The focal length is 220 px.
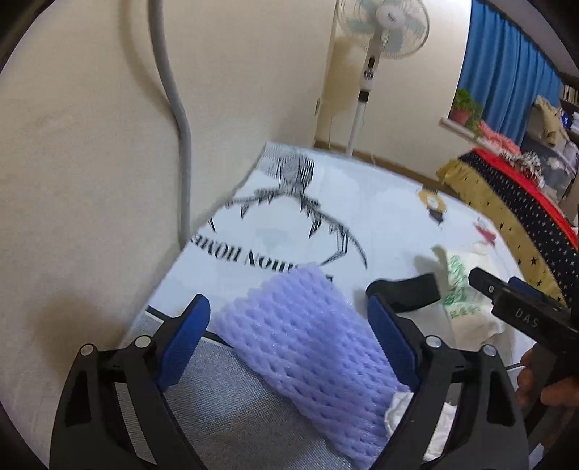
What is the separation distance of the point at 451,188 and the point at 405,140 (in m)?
0.516

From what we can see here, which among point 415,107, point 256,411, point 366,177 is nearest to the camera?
point 256,411

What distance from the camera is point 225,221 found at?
207 mm

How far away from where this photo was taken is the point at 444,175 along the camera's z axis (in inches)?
33.55

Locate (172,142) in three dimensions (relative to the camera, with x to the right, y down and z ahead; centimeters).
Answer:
(-7.7, -6.2, 12.3)

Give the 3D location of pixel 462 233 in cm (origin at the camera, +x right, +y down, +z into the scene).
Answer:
(26.5, -0.4, 26.8)

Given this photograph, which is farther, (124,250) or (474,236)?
(474,236)

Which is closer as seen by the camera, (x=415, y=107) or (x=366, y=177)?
(x=366, y=177)

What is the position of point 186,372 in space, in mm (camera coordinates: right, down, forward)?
(-60, 79, 101)

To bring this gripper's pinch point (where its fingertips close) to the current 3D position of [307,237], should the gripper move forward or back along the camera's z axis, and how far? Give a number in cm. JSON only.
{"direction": "forward", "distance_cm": 8.0}

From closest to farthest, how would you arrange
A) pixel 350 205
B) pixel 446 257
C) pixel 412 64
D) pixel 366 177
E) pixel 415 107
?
pixel 446 257
pixel 350 205
pixel 366 177
pixel 412 64
pixel 415 107

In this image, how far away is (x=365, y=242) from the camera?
8.65 inches

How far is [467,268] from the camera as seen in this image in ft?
0.561

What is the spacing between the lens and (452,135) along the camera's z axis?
103.4 centimetres

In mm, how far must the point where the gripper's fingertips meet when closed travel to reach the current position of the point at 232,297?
44

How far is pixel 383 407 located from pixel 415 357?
0.067 meters

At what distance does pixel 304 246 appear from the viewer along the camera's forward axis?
20.0cm

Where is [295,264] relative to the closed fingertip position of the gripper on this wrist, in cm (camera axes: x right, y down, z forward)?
(0.5, -1.1, 5.1)

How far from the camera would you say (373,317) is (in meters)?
0.104

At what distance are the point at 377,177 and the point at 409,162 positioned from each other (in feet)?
3.860

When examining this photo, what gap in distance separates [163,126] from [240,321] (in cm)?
12.7

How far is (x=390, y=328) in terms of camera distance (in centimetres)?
8.5

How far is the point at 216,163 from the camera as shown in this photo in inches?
7.76

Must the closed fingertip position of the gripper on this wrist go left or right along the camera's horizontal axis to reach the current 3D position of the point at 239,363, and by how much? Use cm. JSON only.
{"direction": "left", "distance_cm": 3.0}

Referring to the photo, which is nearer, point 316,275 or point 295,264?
point 316,275

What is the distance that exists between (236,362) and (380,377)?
0.090 meters

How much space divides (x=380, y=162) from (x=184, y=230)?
4.475 feet
